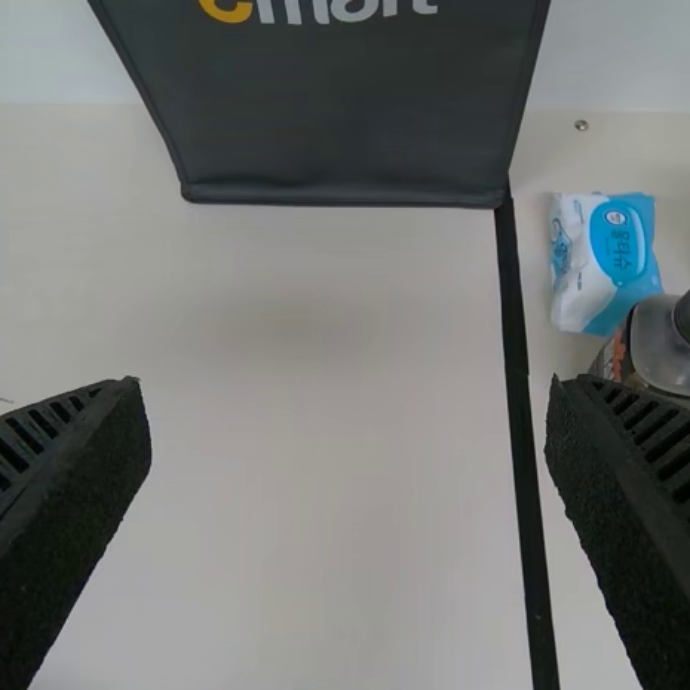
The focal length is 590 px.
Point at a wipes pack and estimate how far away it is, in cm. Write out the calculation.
Location: (604, 266)
Edge pixels: (552, 264), (656, 264)
Size in the image = 656 - 552 = 104 px
True size ≈ 8.3 cm
Distance from the camera = focal length × true size / size in the image = 590 × 8.3 / 104 = 47.1 cm
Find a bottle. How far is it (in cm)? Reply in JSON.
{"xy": [674, 349], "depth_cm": 33.5}
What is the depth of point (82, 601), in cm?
39.7
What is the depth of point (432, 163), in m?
0.51
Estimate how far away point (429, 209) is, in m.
0.55
